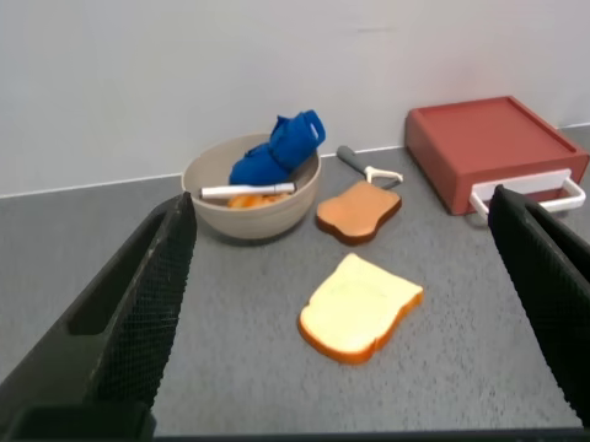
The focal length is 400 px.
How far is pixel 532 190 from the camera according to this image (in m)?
0.562

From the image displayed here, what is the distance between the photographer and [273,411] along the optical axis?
39.9 centimetres

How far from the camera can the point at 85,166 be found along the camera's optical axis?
2.410ft

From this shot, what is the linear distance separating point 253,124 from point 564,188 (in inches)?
19.90

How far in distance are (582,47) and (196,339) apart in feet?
2.540

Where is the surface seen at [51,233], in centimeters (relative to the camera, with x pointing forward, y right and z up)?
(65.9, -39.7, -2.1)

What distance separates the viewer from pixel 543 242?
0.090 metres

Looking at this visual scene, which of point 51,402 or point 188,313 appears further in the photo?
point 188,313

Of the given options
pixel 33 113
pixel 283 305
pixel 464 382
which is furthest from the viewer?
pixel 33 113

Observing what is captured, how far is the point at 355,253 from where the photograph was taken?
55.1 centimetres

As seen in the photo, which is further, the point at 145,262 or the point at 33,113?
the point at 33,113

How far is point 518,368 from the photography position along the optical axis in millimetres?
402

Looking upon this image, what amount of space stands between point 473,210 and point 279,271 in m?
0.302

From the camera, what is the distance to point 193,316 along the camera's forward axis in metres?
0.498

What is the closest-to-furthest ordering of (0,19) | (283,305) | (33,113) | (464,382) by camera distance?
1. (464,382)
2. (283,305)
3. (0,19)
4. (33,113)

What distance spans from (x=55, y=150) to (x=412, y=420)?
706 mm

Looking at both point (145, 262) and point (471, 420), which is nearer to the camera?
point (145, 262)

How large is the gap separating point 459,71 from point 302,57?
0.271m

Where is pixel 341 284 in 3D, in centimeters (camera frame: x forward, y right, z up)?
(48.9, 5.8, -7.8)

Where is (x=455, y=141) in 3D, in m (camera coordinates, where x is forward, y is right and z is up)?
(0.614, 0.253, 0.125)

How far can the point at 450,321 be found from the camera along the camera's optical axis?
454mm

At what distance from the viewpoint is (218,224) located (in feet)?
1.765

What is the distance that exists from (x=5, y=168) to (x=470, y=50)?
0.839 meters
